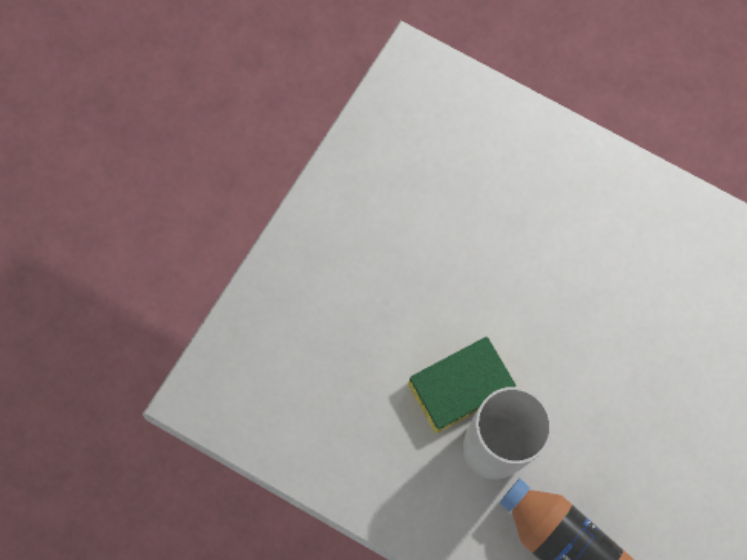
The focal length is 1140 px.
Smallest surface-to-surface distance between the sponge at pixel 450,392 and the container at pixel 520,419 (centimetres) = 0.6
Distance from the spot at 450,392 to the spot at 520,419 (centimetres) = 7.2
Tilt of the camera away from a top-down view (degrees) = 19
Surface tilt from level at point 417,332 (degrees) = 0
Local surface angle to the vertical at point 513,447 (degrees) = 90
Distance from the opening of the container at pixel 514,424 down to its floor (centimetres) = 10.6
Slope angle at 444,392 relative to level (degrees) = 0
